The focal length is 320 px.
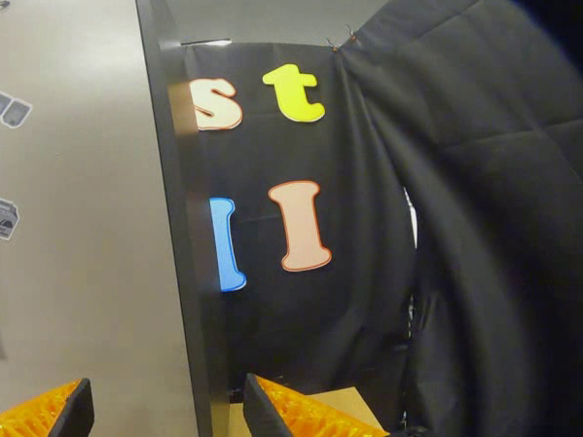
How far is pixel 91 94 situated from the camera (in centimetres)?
23.4

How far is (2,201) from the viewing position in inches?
7.97

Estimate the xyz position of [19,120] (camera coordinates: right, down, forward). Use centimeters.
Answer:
(-25.0, -12.6, 20.8)

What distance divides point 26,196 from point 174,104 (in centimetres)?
18.1

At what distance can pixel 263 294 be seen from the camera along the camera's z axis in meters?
0.91

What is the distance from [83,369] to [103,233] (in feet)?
0.54

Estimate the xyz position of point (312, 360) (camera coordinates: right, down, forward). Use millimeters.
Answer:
(106, 516, 945)

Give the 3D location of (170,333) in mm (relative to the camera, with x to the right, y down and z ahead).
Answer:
(-105, 120, 252)

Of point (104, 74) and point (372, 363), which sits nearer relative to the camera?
point (104, 74)

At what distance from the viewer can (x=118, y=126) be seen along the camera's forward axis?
24.2 cm

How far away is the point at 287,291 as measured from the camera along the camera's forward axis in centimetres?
93.6

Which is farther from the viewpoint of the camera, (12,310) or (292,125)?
(292,125)

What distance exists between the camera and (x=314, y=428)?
0.300ft

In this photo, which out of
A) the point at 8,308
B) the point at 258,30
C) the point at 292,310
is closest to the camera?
the point at 8,308

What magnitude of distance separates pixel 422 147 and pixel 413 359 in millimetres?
707

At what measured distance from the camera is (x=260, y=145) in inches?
38.28

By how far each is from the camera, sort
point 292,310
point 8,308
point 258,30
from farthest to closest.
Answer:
point 258,30 → point 292,310 → point 8,308

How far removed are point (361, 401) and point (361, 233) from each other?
1.906 ft

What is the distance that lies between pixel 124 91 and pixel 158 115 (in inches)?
1.80

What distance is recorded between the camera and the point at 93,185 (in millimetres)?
233

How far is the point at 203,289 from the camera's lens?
0.985 ft

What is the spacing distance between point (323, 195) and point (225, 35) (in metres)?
0.84

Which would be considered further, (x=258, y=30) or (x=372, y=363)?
(x=258, y=30)
